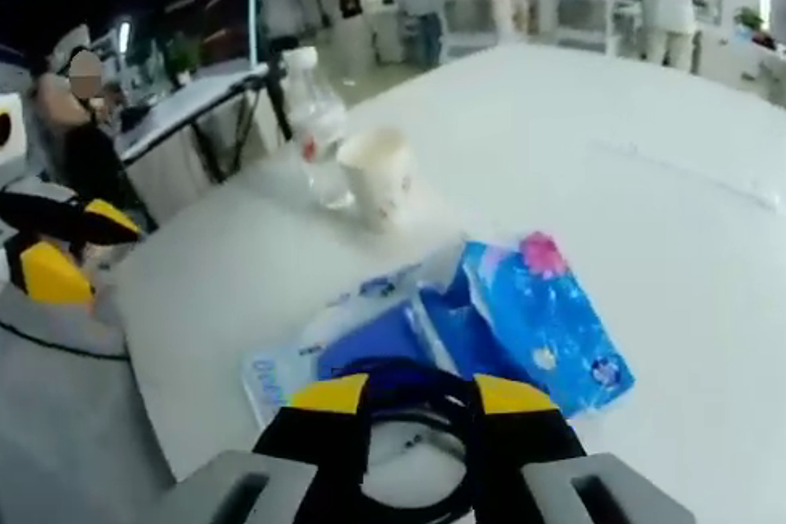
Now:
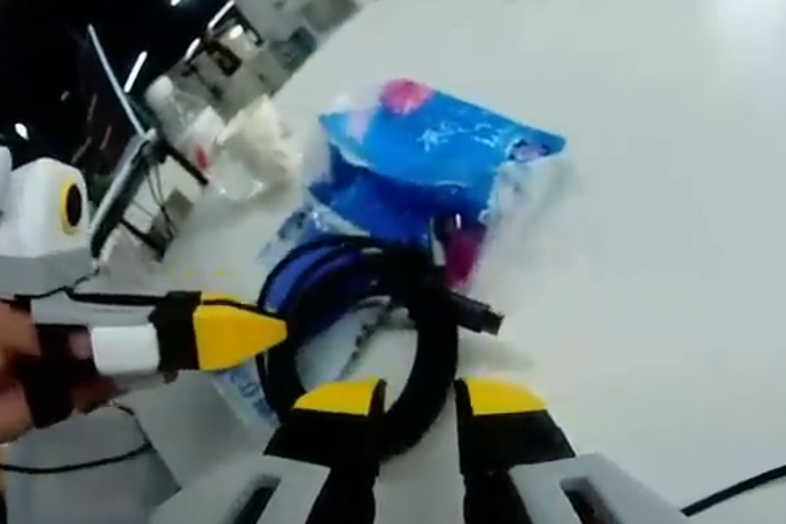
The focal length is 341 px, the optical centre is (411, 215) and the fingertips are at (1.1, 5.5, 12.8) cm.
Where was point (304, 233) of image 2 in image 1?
[390, 312]
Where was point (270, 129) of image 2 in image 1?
[396, 176]
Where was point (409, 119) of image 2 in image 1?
[533, 279]
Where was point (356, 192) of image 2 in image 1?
[460, 323]
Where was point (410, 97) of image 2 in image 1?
[546, 262]
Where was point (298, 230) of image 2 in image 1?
[381, 298]
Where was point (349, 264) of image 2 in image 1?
[427, 385]
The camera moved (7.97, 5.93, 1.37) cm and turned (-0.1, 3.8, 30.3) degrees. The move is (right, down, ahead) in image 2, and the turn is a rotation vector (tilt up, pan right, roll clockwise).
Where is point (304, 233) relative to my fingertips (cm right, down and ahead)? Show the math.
In image 1: (390, 312)
Lens distortion: small
Corrected for the turn = (390, 312) rotated by (0.1, -3.8, -30.3) degrees = (420, 315)
Shift in x = 420 - 304 = 116 px
Pixels from centre = 420 - 411 = 9 px
Depth = (focal length · move right - pixels from centre · move ahead) / shift = (341 · 7.97 - 9 · 1.37) / 116 = (2717.77 - 12.33) / 116 = 2705.44 / 116 = 23.3 cm
Right of the camera ≈ -7.6 cm
Down from the camera ≈ 1.3 cm
From the fingertips = (right, down, depth) - fingertips = (-7.6, 1.3, 23.3) - (1.1, 5.5, 12.8) = (-8.7, -4.2, 10.5) cm
Would closing now pinch that exact spot? no
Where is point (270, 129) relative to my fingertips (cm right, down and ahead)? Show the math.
In image 1: (396, 176)
Lens distortion: too large to triangulate
Depth by eye ≈ 28.5 cm
Right of the camera ≈ -12.8 cm
Down from the camera ≈ -7.9 cm
From the fingertips = (right, down, depth) - fingertips = (-12.8, -7.9, 28.5) - (1.1, 5.5, 12.8) = (-13.9, -13.4, 15.7) cm
Would closing now pinch that exact spot? no
